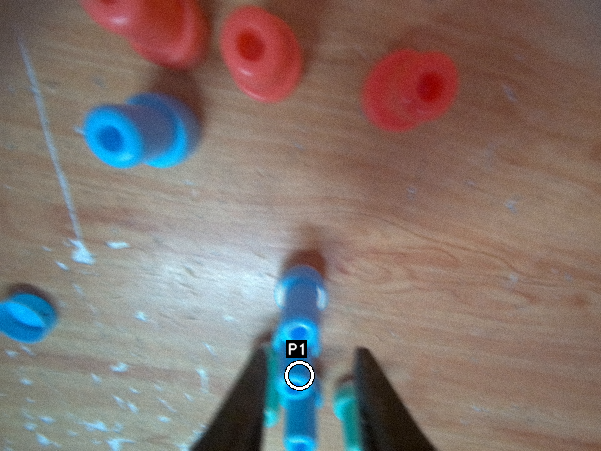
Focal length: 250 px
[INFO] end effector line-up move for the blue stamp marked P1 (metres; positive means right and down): -0.007, +0.024
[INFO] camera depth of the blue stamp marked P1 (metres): 0.117
